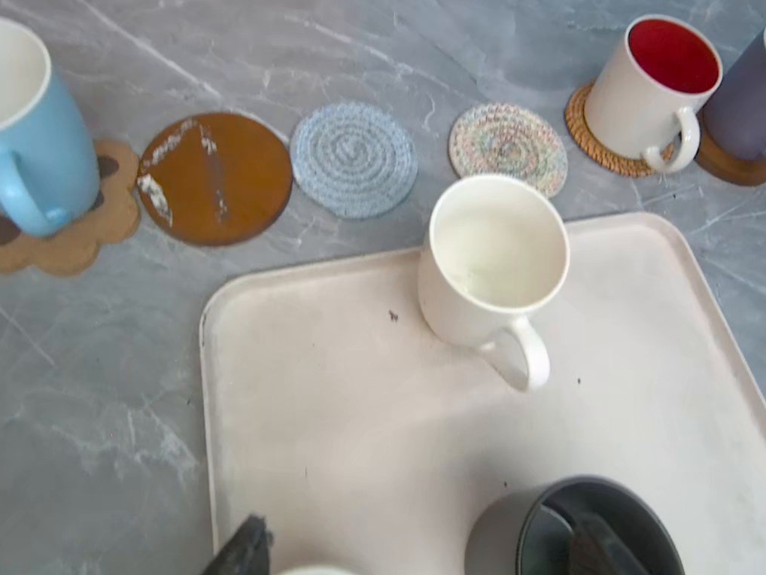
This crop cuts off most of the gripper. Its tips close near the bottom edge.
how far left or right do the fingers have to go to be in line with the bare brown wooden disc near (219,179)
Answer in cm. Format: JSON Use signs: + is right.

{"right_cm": -14.7}

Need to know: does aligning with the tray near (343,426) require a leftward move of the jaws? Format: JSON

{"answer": true}

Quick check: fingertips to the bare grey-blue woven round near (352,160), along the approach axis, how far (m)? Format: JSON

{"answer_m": 0.341}

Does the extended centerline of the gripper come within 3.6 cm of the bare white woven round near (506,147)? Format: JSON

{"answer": false}

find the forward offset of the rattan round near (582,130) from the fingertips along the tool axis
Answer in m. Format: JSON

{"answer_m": 0.407}

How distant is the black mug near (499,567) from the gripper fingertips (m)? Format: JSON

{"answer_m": 0.179}

